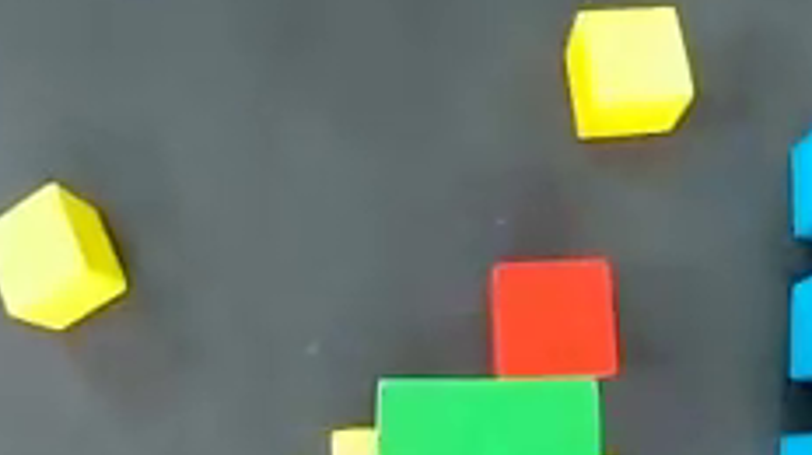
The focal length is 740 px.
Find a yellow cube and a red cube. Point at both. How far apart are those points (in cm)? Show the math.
Yellow cube: pixel (54, 260), depth ≈ 17.9 cm
Red cube: pixel (551, 306), depth ≈ 18.3 cm
Difference across the image ≈ 13.9 cm
Depth difference = 18.3 - 17.9 = 0.4 cm
Total distance = √(difference across the image² + depth difference²) = √(13.9² + 0.4²) = 13.9 cm
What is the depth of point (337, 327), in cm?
20.9
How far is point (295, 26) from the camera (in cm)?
23.7
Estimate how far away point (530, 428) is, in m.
0.091
